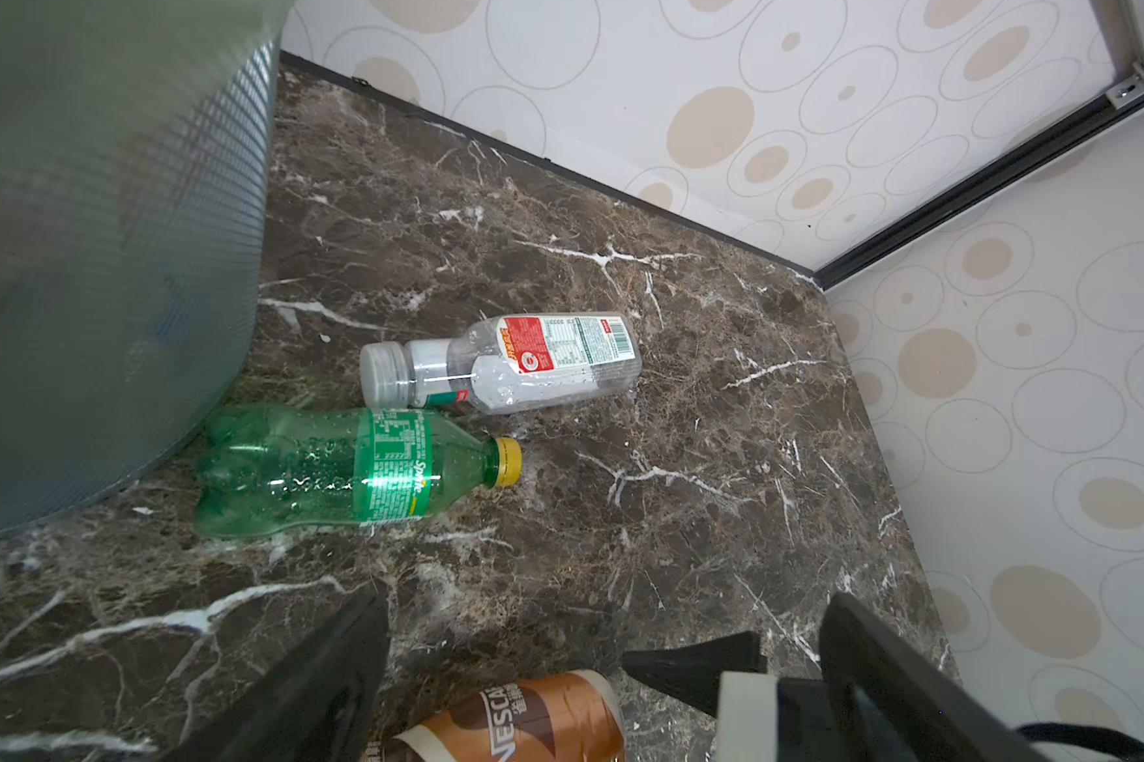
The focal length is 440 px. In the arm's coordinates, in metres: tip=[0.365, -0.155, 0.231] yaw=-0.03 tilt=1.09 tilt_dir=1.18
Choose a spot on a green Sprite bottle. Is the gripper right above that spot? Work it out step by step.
Green Sprite bottle: at (332, 471)
Going straight down, the gripper lands at: (389, 628)
Offset right in the image ~ -0.051 m
Offset up in the image ~ 0.064 m
Image right, in the arm's axes = (cos(yaw), sin(yaw)) = (cos(-0.03), sin(-0.03)) = (1.000, -0.030)
Image up, in the arm's axes = (-sin(yaw), cos(yaw)) = (0.030, 1.000)
Move = offset right * image right + offset up * image up = -0.051 * (1.000, -0.030) + 0.064 * (0.030, 1.000) = (-0.049, 0.066) m
New position = tip + move = (0.365, -0.155) + (-0.049, 0.066) = (0.316, -0.089) m
Distance to move = sqrt((-0.049)**2 + 0.066**2) = 0.082 m
Lined up (within 0.02 m)? 0.082 >= 0.02, so no
